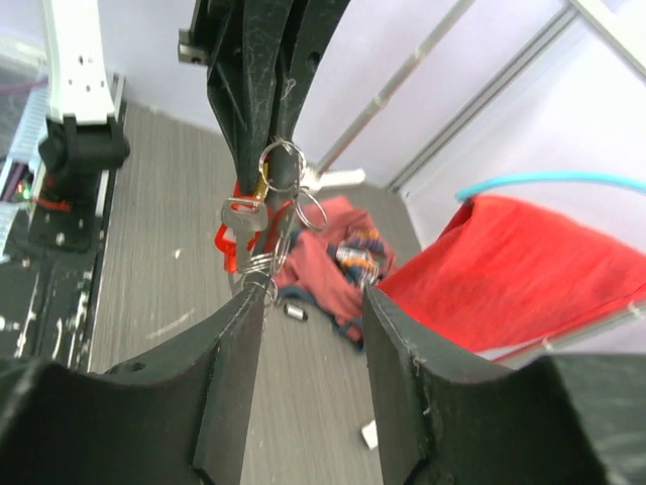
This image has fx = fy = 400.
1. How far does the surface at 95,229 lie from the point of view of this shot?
558 millimeters
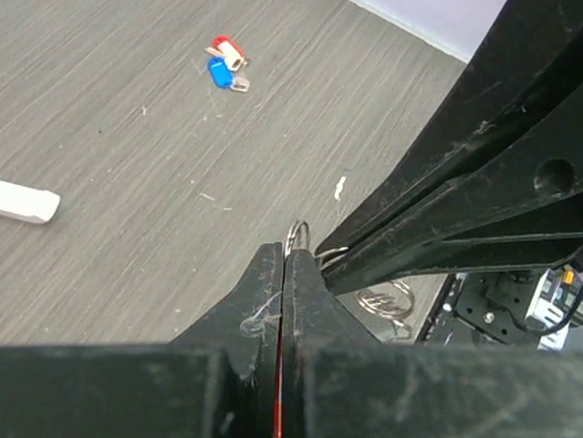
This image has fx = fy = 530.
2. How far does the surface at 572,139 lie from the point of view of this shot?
114 millimeters
